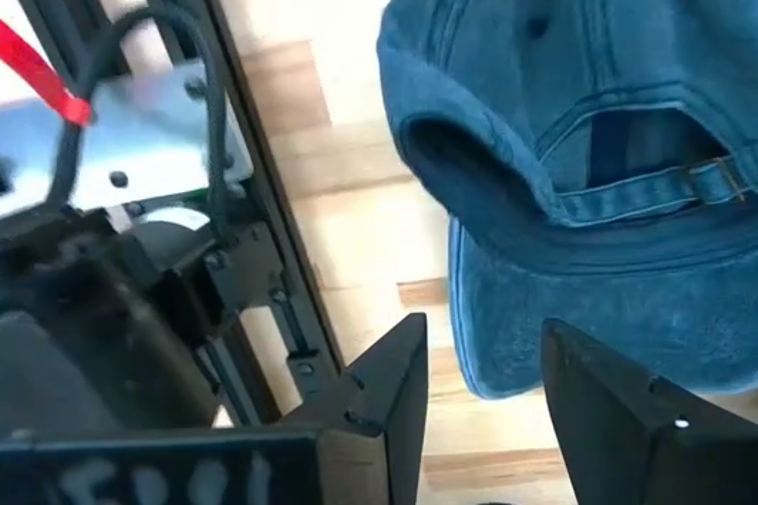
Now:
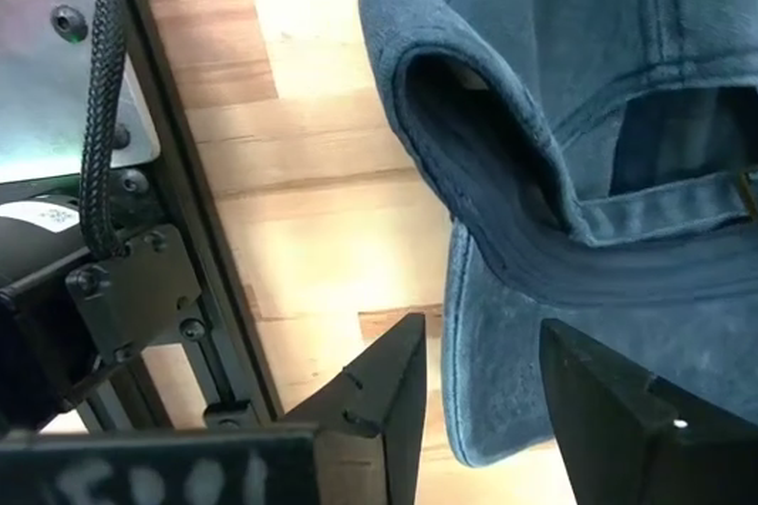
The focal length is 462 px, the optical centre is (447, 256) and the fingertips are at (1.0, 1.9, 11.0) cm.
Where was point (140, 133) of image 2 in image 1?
[240, 157]
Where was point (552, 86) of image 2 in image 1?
[535, 105]
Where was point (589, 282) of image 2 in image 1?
[571, 255]
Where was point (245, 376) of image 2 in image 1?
[314, 331]
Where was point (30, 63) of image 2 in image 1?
[171, 117]
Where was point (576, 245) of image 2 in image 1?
[557, 227]
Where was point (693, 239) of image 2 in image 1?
[659, 219]
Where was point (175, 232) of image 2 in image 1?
[265, 226]
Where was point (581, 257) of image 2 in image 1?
[563, 236]
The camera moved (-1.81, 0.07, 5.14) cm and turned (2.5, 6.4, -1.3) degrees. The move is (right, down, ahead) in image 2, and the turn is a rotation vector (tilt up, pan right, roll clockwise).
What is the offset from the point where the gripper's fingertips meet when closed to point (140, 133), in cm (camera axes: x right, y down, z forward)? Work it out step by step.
Match in image 1: (240, 157)
Lens distortion: small
Without the rotation = (240, 157) rotated by (-2.5, -6.4, 1.3) degrees = (179, 167)
Parallax in x = 179 - 140 = 39 px
Pixels from centre = 179 - 447 = -268 px
Depth = (focal length * move right - pixels from centre * move ahead) / parallax = (462 * (-1.81) - (-268) * 5.14) / 39 = (-836.22 - (-1377.52)) / 39 = 541.3 / 39 = 13.9 cm
Right of the camera ~ -9.4 cm
Down from the camera ~ -3.8 cm
From the fingertips = (right, down, depth) - fingertips = (-9.4, -3.8, 13.9) - (1.0, 1.9, 11.0) = (-10.4, -5.7, 2.9) cm
Is that point where the fingertips would close? no
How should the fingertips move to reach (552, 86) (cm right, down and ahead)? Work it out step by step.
Match in image 1: (535, 105)
Lens distortion: small
Without the rotation = (535, 105) rotated by (-2.5, -6.4, 1.3) degrees = (485, 130)
Parallax in x = 485 - 552 = -67 px
Pixels from centre = 485 - 447 = 38 px
Depth = (focal length * move right - pixels from centre * move ahead) / parallax = (462 * (-1.81) - 38 * 5.14) / (-67) = (-836.22 - 195.32) / (-67) = -1031.54 / (-67) = 15.4 cm
Right of the camera = (x - centre x) * depth / focal length = (552 - 447) * 15.4 / 462 = 3.5 cm
Down from the camera = (y - centre y) * depth / focal length = (86 - 256) * 15.4 / 462 = -5.7 cm
From the fingertips = (right, down, depth) - fingertips = (3.5, -5.7, 15.4) - (1.0, 1.9, 11.0) = (2.5, -7.6, 4.4) cm
Is that point where the fingertips would close? no
